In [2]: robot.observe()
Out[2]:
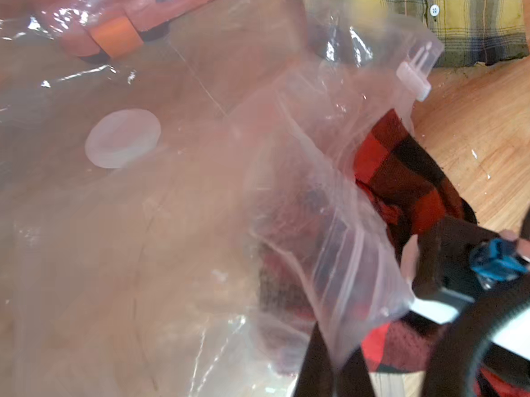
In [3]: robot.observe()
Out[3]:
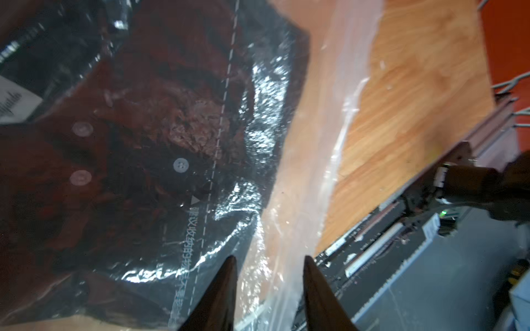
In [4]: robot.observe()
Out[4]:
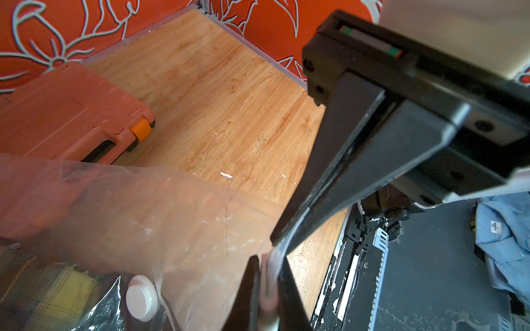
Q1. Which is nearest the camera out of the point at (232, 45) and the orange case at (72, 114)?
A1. the orange case at (72, 114)

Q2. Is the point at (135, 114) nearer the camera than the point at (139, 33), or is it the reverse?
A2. the point at (135, 114)

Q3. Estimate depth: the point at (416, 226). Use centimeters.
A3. 51.0cm

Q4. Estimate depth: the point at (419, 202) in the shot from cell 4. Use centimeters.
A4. 10.8cm

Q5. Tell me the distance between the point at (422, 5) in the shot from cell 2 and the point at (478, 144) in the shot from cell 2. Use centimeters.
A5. 18.6cm

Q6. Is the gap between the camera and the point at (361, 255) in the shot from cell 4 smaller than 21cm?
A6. no

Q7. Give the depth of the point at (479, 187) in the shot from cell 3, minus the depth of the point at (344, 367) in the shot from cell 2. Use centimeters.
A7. 20.9cm

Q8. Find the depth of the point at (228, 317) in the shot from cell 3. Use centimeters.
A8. 8.4cm

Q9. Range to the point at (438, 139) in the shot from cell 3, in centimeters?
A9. 33.6cm

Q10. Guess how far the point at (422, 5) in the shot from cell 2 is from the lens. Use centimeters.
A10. 32.8cm

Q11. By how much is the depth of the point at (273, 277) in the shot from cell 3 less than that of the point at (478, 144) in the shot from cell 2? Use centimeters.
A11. 11.8cm

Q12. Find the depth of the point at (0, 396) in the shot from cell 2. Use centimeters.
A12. 32.3cm

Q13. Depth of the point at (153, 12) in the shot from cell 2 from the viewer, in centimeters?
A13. 30.4cm

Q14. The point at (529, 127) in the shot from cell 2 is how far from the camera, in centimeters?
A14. 34.8cm

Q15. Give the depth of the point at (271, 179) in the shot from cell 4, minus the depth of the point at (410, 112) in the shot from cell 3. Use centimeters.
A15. 14.8cm

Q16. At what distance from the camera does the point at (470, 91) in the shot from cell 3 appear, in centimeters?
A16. 36.6cm

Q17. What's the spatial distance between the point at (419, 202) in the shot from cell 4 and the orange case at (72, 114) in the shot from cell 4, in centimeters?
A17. 50.1cm

